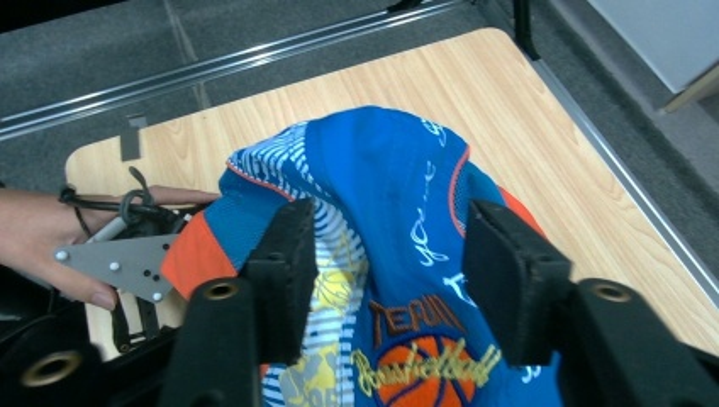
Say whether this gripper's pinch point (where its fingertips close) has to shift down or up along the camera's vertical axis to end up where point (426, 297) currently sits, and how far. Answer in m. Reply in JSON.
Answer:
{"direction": "down", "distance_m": 0.024}

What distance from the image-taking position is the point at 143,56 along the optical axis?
4.160 feet

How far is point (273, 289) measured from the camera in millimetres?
71

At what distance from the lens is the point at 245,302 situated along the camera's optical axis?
0.06 m

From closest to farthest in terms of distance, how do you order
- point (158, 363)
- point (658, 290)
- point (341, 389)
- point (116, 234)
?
point (158, 363) < point (341, 389) < point (116, 234) < point (658, 290)

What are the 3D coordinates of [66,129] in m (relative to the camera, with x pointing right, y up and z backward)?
(-0.922, 0.232, -1.154)

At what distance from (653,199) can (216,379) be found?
1.43 metres

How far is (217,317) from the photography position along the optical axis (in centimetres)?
6.0

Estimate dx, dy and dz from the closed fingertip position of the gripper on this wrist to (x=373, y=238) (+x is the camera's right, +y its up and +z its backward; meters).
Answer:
(-0.003, -0.006, -0.021)

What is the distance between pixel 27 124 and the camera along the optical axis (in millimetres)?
1133

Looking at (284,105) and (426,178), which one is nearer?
(426,178)

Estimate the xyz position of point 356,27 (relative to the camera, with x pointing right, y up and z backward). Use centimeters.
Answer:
(-0.7, 64.2, -134.8)

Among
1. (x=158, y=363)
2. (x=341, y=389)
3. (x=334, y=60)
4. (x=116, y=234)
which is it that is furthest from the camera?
(x=334, y=60)

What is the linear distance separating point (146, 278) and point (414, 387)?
0.22 meters

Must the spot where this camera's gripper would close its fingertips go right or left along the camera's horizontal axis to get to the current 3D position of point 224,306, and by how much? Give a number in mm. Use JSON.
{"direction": "left", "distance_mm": 32}

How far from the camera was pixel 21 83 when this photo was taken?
119.6cm

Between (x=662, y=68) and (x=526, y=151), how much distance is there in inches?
45.20

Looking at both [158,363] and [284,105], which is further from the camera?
[284,105]

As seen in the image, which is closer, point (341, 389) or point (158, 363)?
point (158, 363)

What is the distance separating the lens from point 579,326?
62 millimetres

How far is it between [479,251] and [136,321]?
0.34m

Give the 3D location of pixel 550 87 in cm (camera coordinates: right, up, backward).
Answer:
(66.2, 40.1, -126.8)

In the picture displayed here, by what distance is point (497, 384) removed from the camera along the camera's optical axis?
114 millimetres

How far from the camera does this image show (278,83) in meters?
1.27

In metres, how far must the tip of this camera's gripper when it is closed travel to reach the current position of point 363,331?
0.04

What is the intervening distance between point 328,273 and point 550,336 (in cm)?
8.1

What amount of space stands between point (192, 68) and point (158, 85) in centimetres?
12.4
